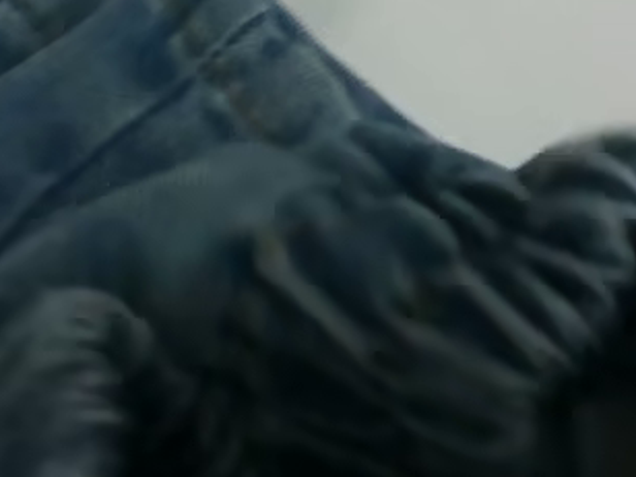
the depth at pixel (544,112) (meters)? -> It's about 0.281 meters away.
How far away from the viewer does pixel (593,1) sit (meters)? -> 0.293 meters from the camera.
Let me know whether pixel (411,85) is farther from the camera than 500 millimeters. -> No.
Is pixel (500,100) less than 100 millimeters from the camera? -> No.
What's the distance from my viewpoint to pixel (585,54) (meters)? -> 0.288 meters, roughly.
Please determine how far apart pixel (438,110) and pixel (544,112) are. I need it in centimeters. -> About 2.4 centimeters apart.
